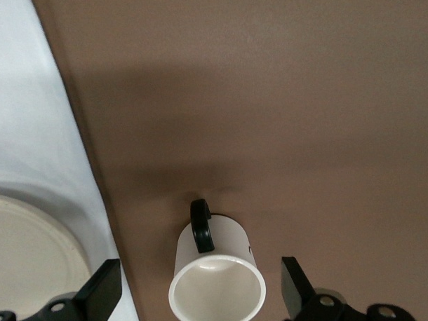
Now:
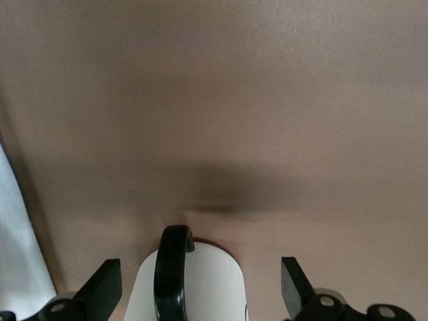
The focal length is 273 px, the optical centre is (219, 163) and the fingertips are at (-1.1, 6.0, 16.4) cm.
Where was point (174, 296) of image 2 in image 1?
[204, 232]
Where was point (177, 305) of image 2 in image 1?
[207, 237]
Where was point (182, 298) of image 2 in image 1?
[208, 233]
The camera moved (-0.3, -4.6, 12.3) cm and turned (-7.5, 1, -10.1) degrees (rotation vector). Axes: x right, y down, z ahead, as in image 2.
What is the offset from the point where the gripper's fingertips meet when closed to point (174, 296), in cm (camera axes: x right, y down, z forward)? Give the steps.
In image 1: (204, 232)
Lens distortion: small
Corrected for the turn = (204, 232) rotated by (7.5, -1, 10.1) degrees = (191, 191)
Disparity in y = 191 − 296 = -105 px
Pixels from centre = 191 − 163 = 28 px
Depth = (focal length × move down − pixels from centre × move ahead) / disparity = (273 × (-4.6) − 28 × 12.3) / (-105) = (-1255.8 − 344.4) / (-105) = -1600.2 / (-105) = 15.2 cm
Right of the camera = (x − centre x) × depth / focal length = (174 − 219) × 15.2 / 273 = -2.5 cm
Down from the camera = (y − centre y) × depth / focal length = (296 − 163) × 15.2 / 273 = 7.4 cm
From the fingertips = (right, down, depth) − fingertips = (-2.5, 7.4, 15.2) − (-1.1, 6.0, 16.4) = (-1.4, 1.4, -1.2) cm
Is that point where the fingertips would close? maybe
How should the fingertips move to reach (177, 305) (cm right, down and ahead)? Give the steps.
In image 1: (207, 237)
Lens distortion: small
Corrected for the turn = (207, 237) rotated by (7.5, -1, 10.1) degrees = (193, 196)
Disparity in y = 196 − 305 = -109 px
Pixels from centre = 196 − 163 = 33 px
Depth = (focal length × move down − pixels from centre × move ahead) / disparity = (273 × (-4.6) − 33 × 12.3) / (-109) = (-1255.8 − 405.9) / (-109) = -1661.7 / (-109) = 15.2 cm
Right of the camera = (x − centre x) × depth / focal length = (177 − 219) × 15.2 / 273 = -2.3 cm
Down from the camera = (y − centre y) × depth / focal length = (305 − 163) × 15.2 / 273 = 7.9 cm
From the fingertips = (right, down, depth) − fingertips = (-2.3, 7.9, 15.2) − (-1.1, 6.0, 16.4) = (-1.2, 1.9, -1.2) cm
Is that point where the fingertips would close? no
